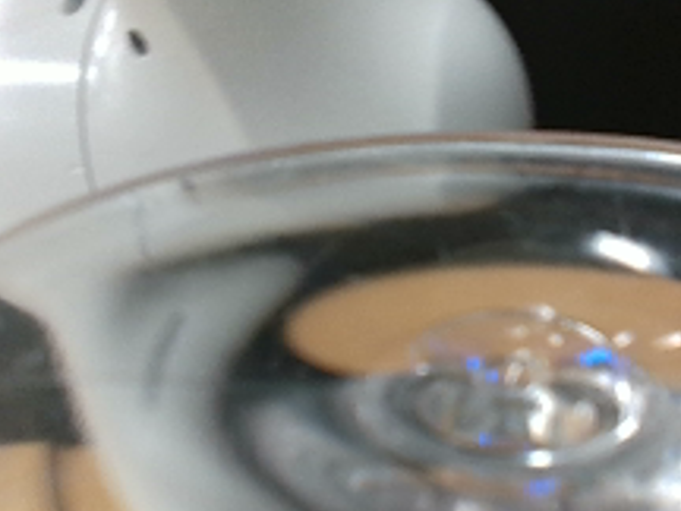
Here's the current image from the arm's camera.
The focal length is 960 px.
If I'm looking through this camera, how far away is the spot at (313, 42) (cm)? It's 29.0 centimetres away.
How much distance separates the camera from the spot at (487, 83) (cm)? 31.1 centimetres.
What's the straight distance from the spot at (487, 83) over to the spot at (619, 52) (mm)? ~412 millimetres
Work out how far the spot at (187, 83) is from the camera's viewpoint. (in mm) Looks like 294 millimetres.
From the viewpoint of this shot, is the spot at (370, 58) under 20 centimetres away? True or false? false
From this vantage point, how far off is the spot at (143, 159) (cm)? About 31.1 centimetres.
